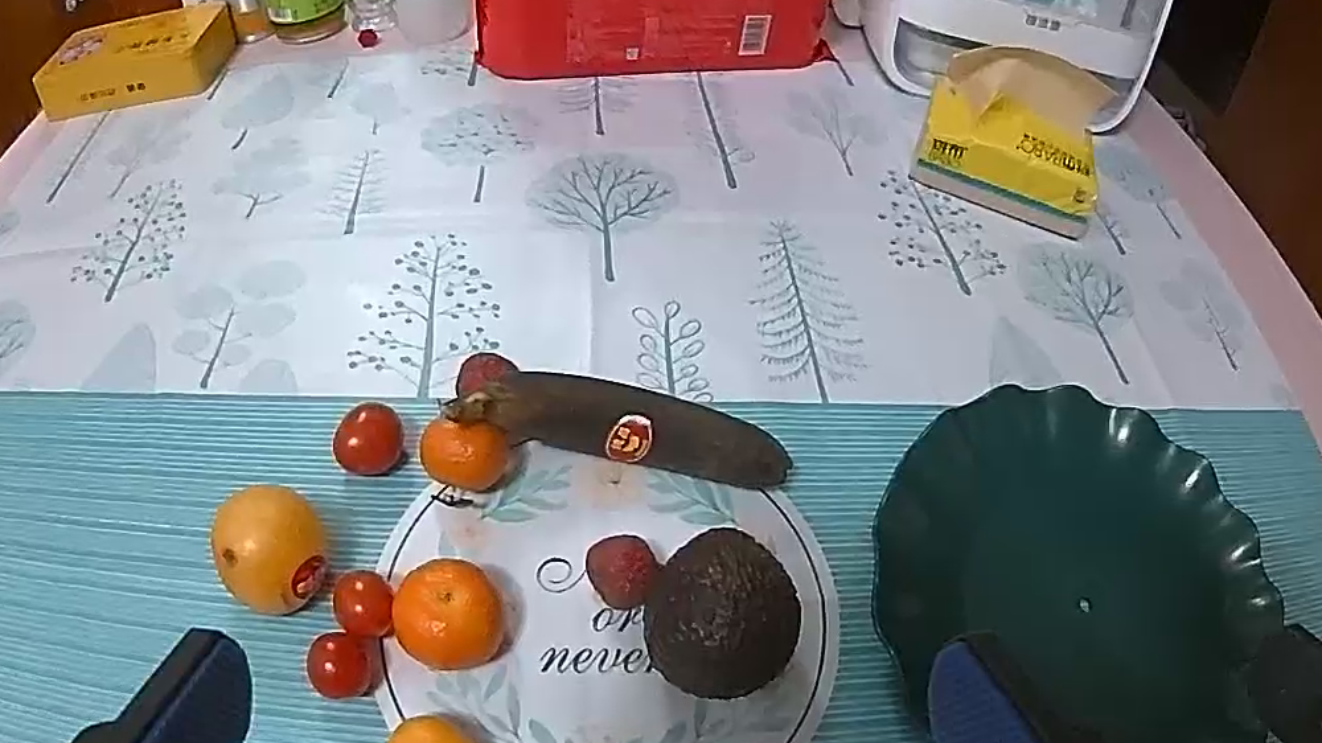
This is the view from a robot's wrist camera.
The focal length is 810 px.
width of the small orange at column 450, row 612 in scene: 43 millimetres
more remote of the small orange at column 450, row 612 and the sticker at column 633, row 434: The sticker
